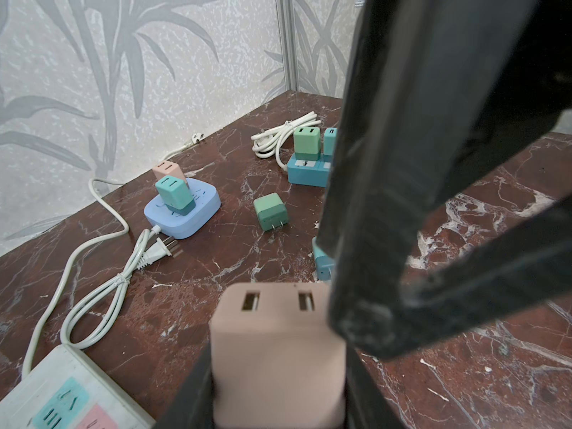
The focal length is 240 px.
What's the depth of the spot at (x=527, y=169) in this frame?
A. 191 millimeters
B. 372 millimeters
B. 372 millimeters

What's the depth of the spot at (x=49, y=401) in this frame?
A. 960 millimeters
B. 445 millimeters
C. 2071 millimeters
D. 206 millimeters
D. 206 millimeters

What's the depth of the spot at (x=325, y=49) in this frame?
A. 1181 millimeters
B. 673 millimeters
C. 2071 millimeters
B. 673 millimeters

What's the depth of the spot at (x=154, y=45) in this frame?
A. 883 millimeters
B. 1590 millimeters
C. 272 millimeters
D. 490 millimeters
D. 490 millimeters

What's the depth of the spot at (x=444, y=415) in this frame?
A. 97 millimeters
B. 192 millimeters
B. 192 millimeters

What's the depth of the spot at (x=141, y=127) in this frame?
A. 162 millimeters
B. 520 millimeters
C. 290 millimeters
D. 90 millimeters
B. 520 millimeters

